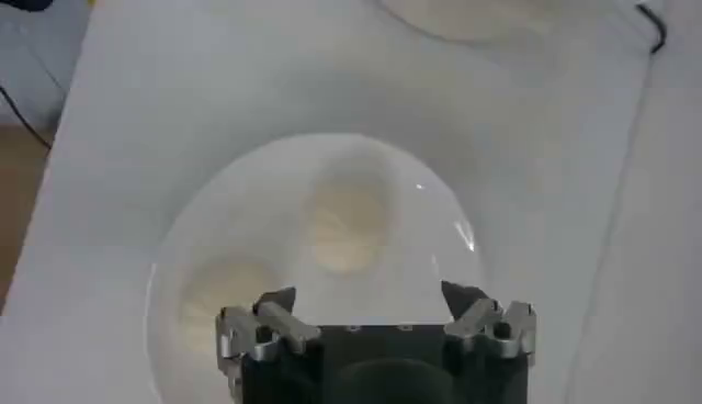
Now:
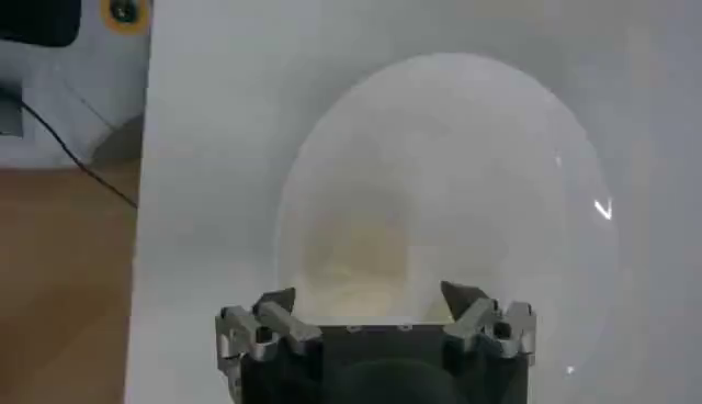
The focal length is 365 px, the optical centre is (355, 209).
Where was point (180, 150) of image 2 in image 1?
[82, 173]
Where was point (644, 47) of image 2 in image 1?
[537, 158]
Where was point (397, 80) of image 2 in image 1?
[296, 150]
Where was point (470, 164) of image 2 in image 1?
[352, 232]
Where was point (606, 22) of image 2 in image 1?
[507, 131]
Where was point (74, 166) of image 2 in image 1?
[19, 124]
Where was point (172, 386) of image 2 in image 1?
[23, 383]
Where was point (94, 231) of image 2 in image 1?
[33, 192]
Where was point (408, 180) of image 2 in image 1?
[291, 236]
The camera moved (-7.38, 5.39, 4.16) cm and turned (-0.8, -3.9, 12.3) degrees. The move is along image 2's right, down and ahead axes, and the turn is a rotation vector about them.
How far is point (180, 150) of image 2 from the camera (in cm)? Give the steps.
In image 1: (82, 173)
Lens distortion: small
Corrected for the turn = (82, 173) rotated by (0.8, 3.9, -12.3) degrees = (117, 223)
Parallax in y = 223 - 150 = 73 px
Pixels from centre = 223 - 209 = 14 px
Depth = (focal length · move down - pixels from centre · move ahead) / parallax = (365 · 5.39 - 14 · 4.16) / 73 = (1967.35 - 58.24) / 73 = 1909.11 / 73 = 26.2 cm
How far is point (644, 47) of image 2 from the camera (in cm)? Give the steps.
In image 1: (537, 158)
Lens distortion: small
Corrected for the turn = (537, 158) rotated by (0.8, 3.9, -12.3) degrees = (553, 109)
Parallax in x = 553 - 644 = -91 px
Pixels from centre = 553 - 355 = 198 px
Depth = (focal length · move right - pixels from centre · move ahead) / parallax = (365 · (-7.38) - 198 · 4.16) / (-91) = (-2693.7 - 823.68) / (-91) = -3517.38 / (-91) = 38.7 cm
